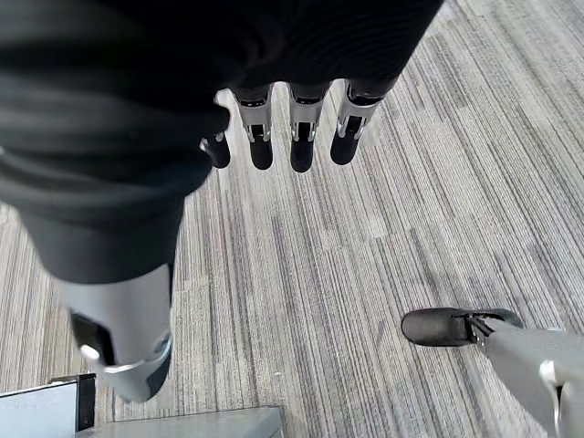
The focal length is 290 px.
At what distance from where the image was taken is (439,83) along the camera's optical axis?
0.686 m

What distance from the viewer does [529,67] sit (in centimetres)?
63.6

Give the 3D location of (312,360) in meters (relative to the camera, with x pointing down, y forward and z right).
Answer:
(0.267, 0.600, 0.072)

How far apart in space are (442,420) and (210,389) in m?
0.462

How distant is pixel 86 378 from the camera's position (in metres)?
0.718

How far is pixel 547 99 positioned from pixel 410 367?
0.631m

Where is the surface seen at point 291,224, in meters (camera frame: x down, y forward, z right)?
(-0.021, 0.694, 0.033)

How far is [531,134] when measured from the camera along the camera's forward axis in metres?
0.598

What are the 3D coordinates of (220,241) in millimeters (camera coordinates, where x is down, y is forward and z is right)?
(22, 740, -149)

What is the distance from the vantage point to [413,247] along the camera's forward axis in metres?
0.602

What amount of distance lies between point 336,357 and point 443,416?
0.205 metres

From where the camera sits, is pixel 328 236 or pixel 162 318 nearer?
pixel 162 318

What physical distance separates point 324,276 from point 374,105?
54.1 centimetres

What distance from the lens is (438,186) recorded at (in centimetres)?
62.2

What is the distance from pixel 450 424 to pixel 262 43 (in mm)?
661

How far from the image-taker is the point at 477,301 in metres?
0.545

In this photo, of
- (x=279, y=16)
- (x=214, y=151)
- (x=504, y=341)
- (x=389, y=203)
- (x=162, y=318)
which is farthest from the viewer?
(x=389, y=203)

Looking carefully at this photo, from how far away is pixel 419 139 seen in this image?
2.174 feet

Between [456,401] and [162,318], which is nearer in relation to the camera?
[162,318]

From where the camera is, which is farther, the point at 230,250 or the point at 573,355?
the point at 230,250

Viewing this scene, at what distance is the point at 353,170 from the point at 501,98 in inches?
13.86

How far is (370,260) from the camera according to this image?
0.619m

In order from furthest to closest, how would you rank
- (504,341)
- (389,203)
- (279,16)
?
(389,203) → (504,341) → (279,16)
